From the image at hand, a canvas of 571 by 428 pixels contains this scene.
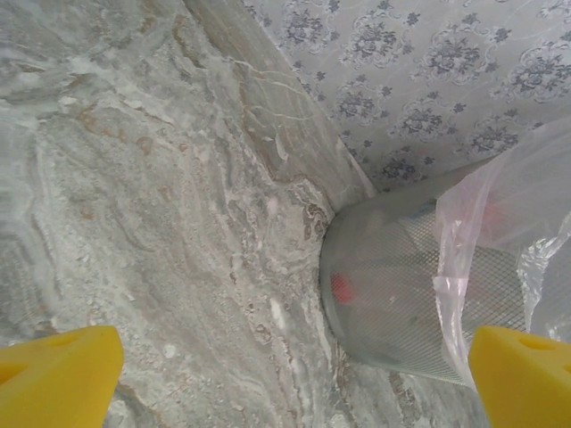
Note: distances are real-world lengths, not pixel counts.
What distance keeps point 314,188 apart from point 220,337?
0.20 meters

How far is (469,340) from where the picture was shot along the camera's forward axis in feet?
0.88

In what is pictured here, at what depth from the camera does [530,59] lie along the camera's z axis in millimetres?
345

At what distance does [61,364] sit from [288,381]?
308 mm

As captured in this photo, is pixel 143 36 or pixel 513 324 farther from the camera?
pixel 143 36

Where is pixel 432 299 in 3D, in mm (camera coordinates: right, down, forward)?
(121, 72, 297)

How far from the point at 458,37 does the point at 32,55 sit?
0.38 metres

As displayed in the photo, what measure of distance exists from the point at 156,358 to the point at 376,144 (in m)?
0.38

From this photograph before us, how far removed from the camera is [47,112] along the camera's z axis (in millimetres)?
245

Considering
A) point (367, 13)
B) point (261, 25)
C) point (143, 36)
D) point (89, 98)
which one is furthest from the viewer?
point (261, 25)

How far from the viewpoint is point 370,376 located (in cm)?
43.3

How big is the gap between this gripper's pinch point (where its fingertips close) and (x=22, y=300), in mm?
210

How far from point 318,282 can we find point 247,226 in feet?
0.37

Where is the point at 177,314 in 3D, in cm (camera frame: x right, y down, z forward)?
(-9.0, 8.1, 28.2)

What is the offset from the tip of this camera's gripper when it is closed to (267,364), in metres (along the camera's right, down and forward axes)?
(-0.023, 0.108, 0.239)

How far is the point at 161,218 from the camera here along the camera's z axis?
0.943 feet

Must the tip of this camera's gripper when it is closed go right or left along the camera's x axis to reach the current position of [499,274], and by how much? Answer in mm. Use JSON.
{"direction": "right", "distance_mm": 150}

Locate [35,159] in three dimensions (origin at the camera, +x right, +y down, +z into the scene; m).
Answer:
(-0.172, -0.038, 0.234)

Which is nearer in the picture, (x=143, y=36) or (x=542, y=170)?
(x=542, y=170)

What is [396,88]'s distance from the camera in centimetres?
42.4

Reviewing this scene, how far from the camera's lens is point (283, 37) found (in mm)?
436

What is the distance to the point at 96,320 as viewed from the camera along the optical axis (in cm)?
24.2

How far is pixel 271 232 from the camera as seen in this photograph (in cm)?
36.7

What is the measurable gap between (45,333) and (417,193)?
1.126ft

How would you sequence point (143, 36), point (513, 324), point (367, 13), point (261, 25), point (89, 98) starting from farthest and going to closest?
1. point (261, 25)
2. point (367, 13)
3. point (143, 36)
4. point (89, 98)
5. point (513, 324)

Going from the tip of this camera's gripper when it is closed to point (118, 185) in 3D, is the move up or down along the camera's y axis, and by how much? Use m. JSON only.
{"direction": "up", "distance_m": 0.057}

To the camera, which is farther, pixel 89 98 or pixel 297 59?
pixel 297 59
